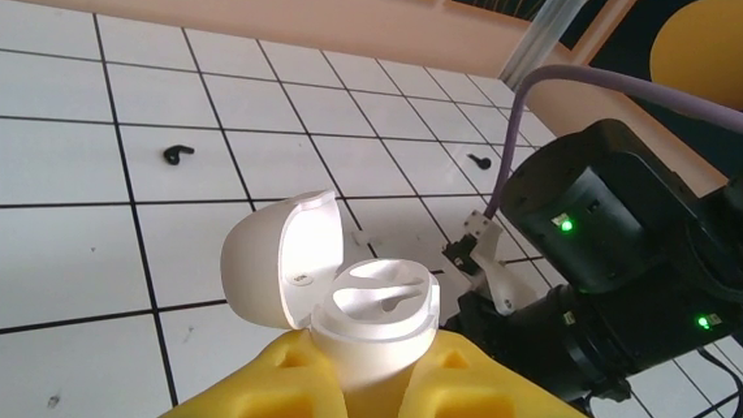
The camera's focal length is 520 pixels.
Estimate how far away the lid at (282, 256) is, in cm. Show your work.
Physical size ≈ 2.2 cm
Edge pixels: (282, 201), (282, 327)
Apparent size = 327 - 201 = 126 px
Depth = focal length · physical size / apparent size = 520 · 2.2 / 126 = 9.1 cm
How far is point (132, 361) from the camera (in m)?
0.315
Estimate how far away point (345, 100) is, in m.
0.668
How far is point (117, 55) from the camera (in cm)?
54.0
